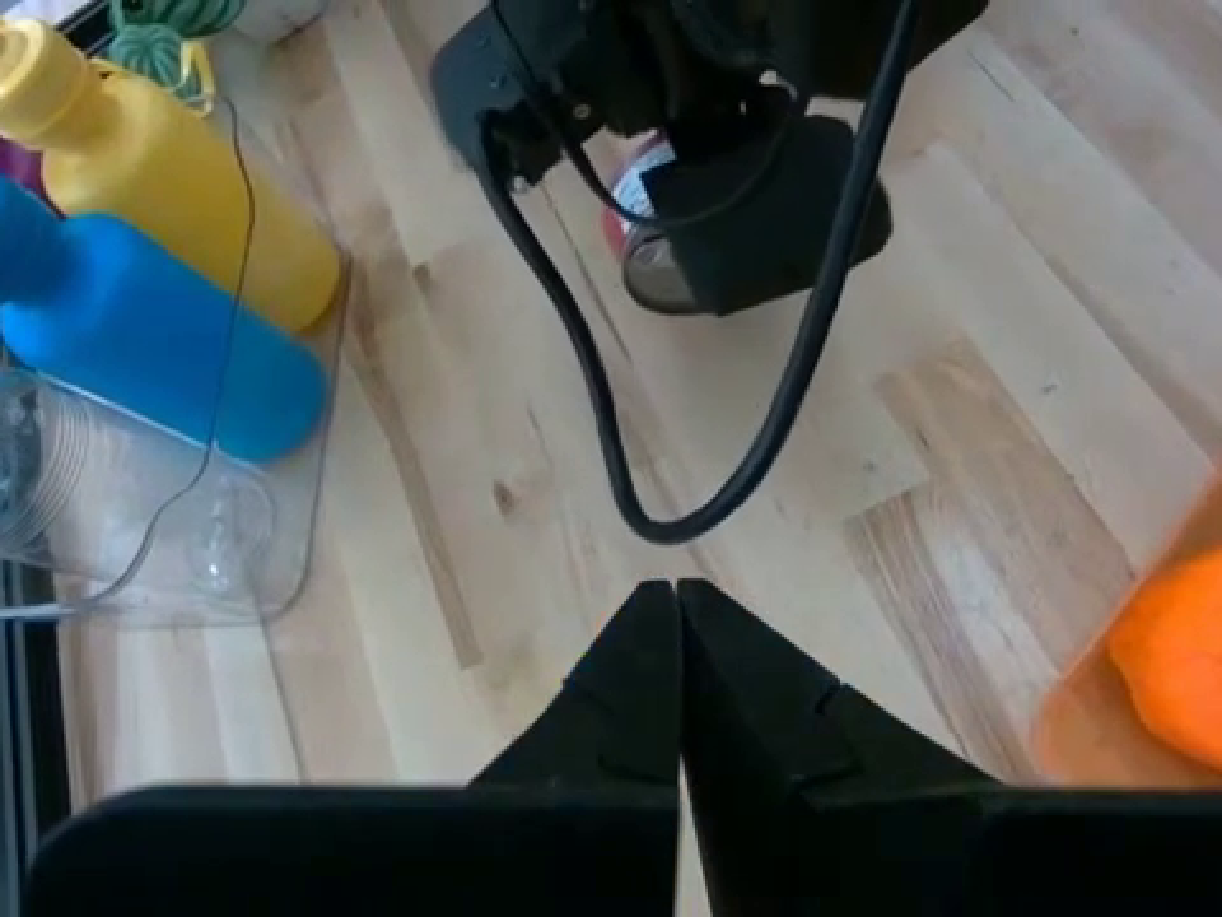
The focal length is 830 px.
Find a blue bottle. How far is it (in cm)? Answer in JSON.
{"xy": [118, 319], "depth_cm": 33.4}
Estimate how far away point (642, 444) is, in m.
0.38
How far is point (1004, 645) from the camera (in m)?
0.30
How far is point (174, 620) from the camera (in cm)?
42.9
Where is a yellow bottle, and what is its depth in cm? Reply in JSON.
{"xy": [141, 164], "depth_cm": 35.4}
